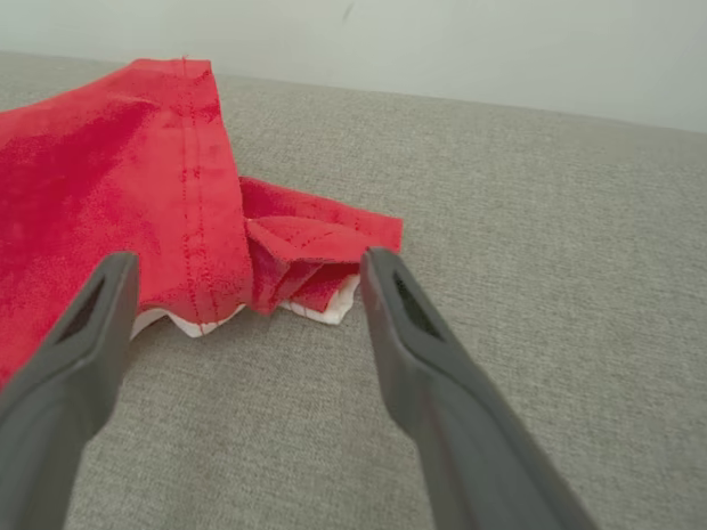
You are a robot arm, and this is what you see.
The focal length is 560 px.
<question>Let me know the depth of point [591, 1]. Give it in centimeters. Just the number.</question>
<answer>45.0</answer>
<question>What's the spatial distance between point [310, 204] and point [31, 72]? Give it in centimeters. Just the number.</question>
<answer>28.5</answer>
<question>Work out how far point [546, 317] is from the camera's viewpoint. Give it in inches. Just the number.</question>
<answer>8.3</answer>
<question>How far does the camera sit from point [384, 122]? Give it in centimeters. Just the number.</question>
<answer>32.6</answer>
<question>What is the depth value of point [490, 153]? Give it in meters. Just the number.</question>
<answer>0.302</answer>
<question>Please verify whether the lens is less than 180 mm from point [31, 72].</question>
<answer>No.</answer>
